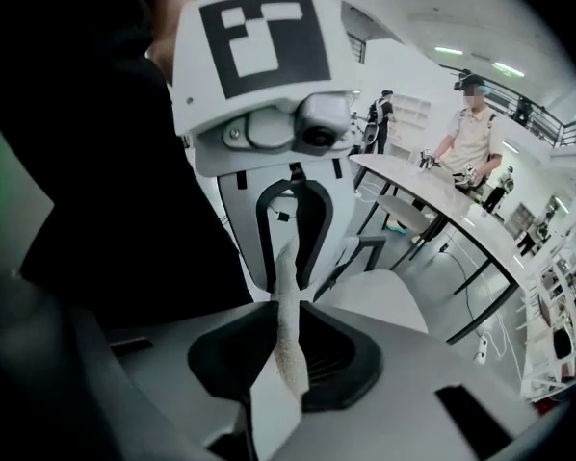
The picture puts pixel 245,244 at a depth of 12.5 cm.
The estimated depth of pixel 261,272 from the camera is 13.1 cm.
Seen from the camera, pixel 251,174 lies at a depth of 11.6 cm.
